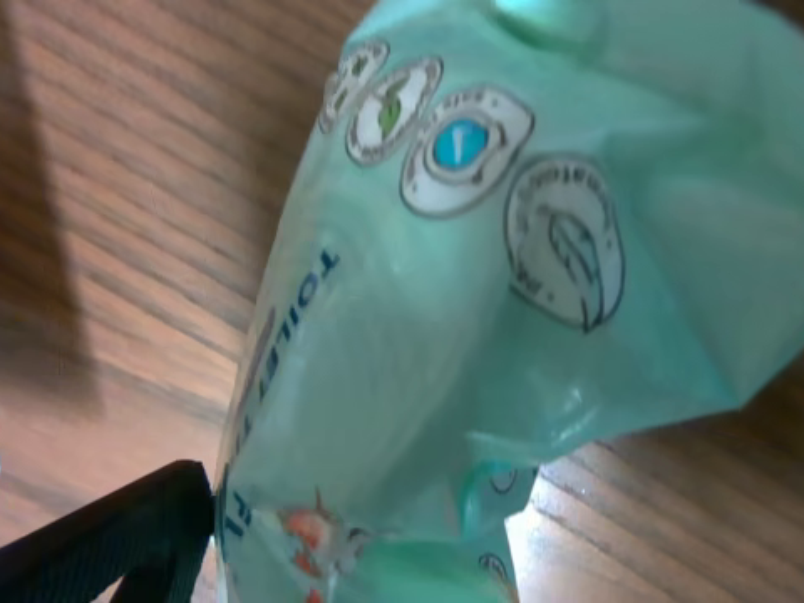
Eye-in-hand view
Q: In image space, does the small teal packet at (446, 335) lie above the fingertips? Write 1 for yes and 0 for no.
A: 1
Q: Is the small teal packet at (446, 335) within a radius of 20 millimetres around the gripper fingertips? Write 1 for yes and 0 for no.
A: 0
